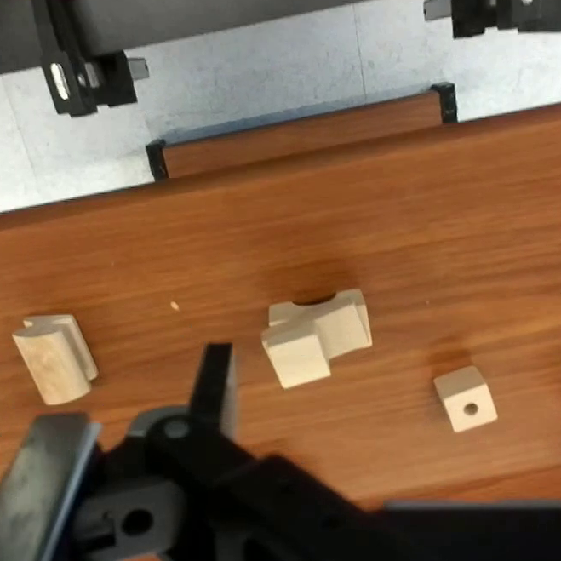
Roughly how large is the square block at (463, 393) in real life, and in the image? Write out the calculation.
Physical size: about 4.1 cm
Edge pixels: (455, 370), (476, 427)
Apparent size = sqrt((476 - 455)^2 + (427 - 370)^2) = 61 px
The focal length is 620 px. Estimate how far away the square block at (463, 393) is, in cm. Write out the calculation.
Distance = focal length * physical size / apparent size = 620 * 4.1 / 61 = 41.7 cm
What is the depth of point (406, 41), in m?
1.08
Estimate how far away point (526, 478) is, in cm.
46.8
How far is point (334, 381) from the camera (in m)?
0.44
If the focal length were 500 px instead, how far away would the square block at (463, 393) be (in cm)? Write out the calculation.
Distance = focal length * physical size / apparent size = 500 * 4.1 / 61 = 33.6 cm
